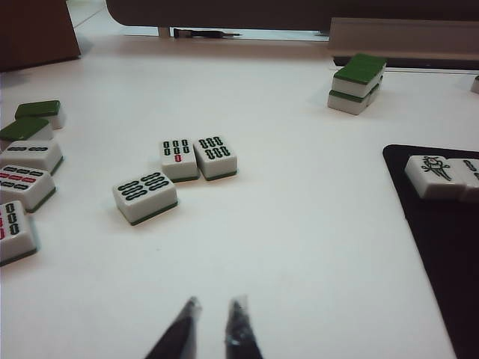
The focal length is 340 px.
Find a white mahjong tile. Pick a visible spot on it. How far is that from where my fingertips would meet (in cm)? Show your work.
Where the fingertips would meet: at (212, 316), depth ≈ 9.5 cm
White mahjong tile: at (142, 197), depth ≈ 27.6 cm
Forward = object depth − fingertip depth = 27.6 − 9.5 = 18.1 cm
Right of the fingertips ≈ -7.5 cm
Down from the fingertips ≈ -2.4 cm
Distance = √(forward² + right² + down²) = √(18.1² + (-7.5)² + (-2.4)²) = 19.7 cm
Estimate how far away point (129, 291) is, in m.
0.235
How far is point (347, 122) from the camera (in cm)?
42.8
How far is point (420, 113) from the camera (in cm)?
45.1
